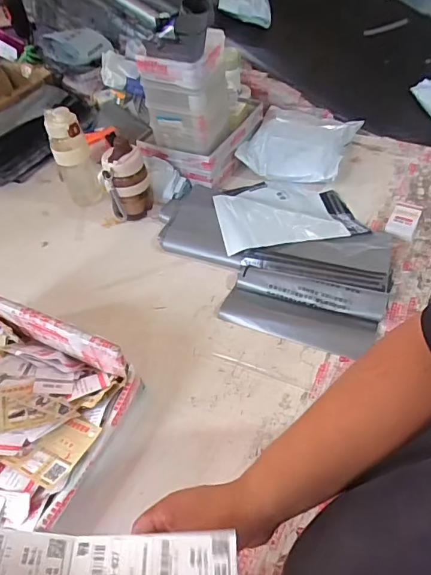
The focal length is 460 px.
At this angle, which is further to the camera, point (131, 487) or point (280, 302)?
point (280, 302)

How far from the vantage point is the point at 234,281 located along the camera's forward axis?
86.9cm

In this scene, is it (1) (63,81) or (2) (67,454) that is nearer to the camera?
(2) (67,454)

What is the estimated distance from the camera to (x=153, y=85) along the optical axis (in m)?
0.922

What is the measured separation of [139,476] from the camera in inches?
25.39

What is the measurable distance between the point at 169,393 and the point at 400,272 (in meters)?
0.484

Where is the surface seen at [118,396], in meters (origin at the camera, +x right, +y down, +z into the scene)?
(-0.135, 0.151, 0.633)

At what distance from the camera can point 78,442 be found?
0.592 metres

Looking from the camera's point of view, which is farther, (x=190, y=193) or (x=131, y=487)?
(x=190, y=193)

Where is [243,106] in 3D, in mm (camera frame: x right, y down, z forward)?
(71, -454, 1143)

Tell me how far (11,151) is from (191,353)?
2.554 feet

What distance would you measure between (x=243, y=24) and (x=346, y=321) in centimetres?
134.3

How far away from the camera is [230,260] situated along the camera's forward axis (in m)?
0.893

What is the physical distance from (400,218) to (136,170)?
0.560 meters

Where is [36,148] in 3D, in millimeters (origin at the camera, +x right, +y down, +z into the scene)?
(-467, -363, 1186)

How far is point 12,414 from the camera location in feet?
2.020

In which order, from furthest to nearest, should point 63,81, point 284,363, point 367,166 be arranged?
1. point 63,81
2. point 367,166
3. point 284,363

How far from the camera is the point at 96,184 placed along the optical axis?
1089mm

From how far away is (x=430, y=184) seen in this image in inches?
41.47

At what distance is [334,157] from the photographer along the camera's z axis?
3.443ft

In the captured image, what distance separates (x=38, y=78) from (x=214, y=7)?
2.195 feet

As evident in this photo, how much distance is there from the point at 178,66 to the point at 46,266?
0.472 meters

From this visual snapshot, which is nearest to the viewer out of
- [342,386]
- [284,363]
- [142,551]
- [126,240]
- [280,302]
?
[142,551]
